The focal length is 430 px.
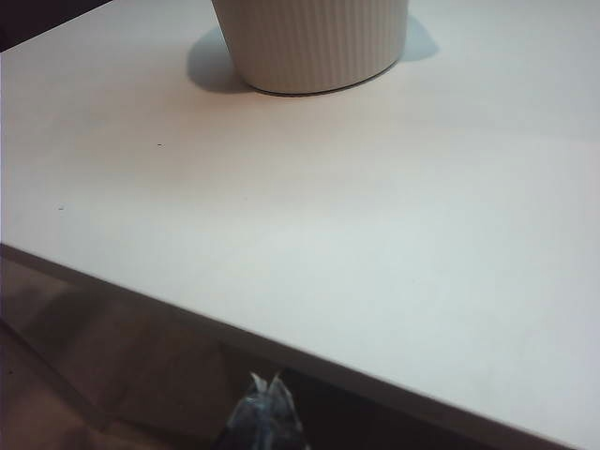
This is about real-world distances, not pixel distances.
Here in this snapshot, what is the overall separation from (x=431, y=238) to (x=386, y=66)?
0.241 m

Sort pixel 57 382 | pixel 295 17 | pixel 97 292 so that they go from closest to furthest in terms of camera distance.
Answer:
1. pixel 97 292
2. pixel 295 17
3. pixel 57 382

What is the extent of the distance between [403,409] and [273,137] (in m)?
0.249

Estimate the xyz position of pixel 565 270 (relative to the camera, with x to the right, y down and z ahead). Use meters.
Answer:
(0.136, 0.025, 0.224)

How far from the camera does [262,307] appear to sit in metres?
0.237

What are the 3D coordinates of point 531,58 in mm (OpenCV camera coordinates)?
(213, -156, 404)

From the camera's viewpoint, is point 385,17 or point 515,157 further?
point 385,17

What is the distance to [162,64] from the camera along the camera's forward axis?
550 millimetres

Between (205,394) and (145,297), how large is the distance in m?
0.950

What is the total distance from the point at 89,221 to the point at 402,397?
25.6cm

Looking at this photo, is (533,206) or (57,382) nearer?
(533,206)

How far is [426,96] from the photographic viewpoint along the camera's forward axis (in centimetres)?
38.4

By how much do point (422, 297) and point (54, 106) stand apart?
48.2 cm

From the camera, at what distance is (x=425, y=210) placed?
27.4cm

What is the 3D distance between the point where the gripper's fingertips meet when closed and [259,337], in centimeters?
13.2

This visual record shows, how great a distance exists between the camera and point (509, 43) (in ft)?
1.423

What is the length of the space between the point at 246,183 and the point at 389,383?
0.189 metres

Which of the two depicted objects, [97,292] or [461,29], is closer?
[97,292]

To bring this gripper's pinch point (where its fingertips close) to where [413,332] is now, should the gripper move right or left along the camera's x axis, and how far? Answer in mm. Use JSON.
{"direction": "right", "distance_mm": 63}

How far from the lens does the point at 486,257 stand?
0.239m

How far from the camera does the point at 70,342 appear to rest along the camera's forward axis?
1.308 m

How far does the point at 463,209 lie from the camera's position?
0.269m

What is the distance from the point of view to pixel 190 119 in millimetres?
422

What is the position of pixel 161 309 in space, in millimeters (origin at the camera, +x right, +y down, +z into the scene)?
(-87, 52, 258)

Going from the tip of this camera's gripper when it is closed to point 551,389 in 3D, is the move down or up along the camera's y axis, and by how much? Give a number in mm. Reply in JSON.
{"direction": "down", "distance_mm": 33}

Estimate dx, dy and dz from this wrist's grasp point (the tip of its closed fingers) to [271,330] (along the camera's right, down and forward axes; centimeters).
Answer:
(-0.9, 1.9, 12.9)

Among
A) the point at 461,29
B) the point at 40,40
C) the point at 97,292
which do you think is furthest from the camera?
the point at 40,40
